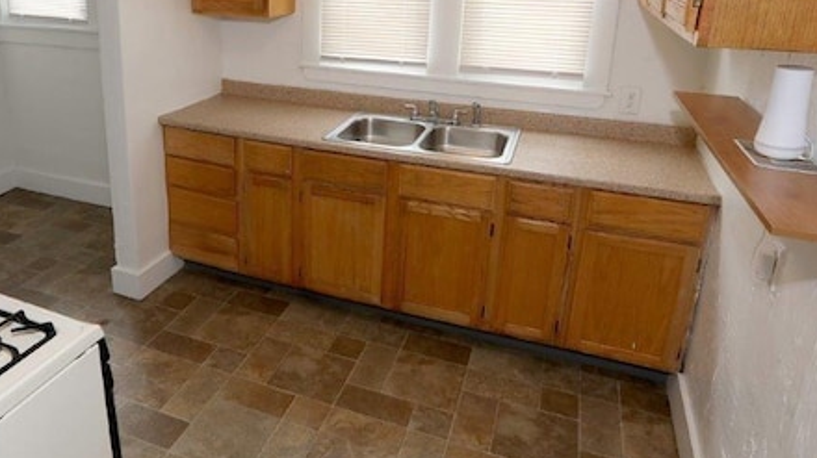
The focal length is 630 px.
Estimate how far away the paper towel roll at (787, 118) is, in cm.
146.0
